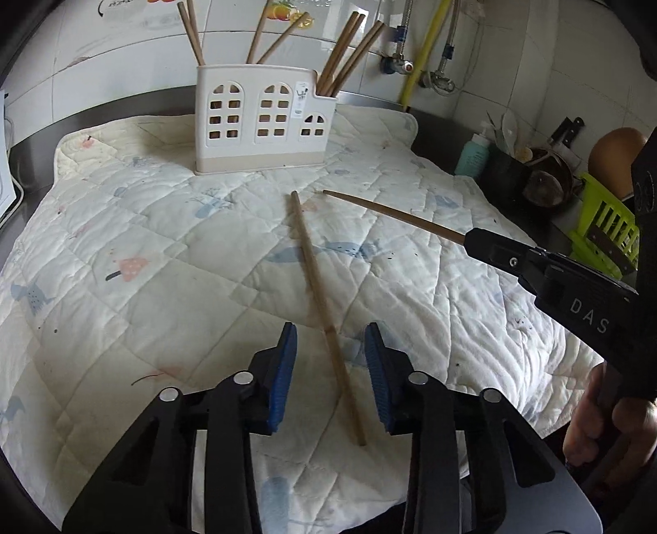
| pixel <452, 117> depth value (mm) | 585 |
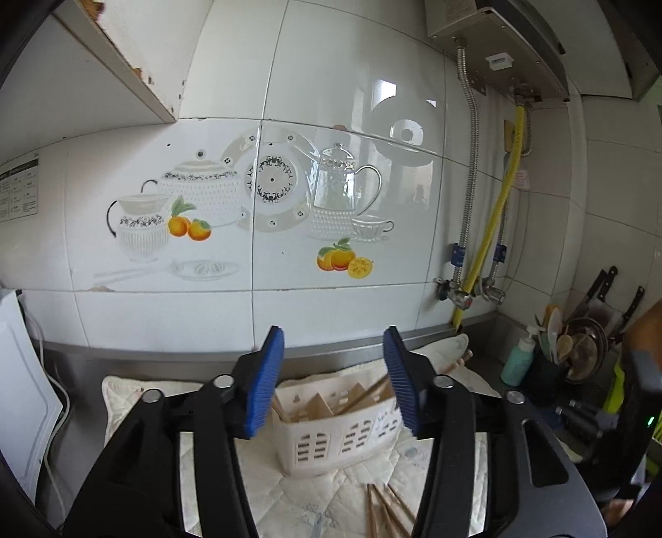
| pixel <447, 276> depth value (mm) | 513 |
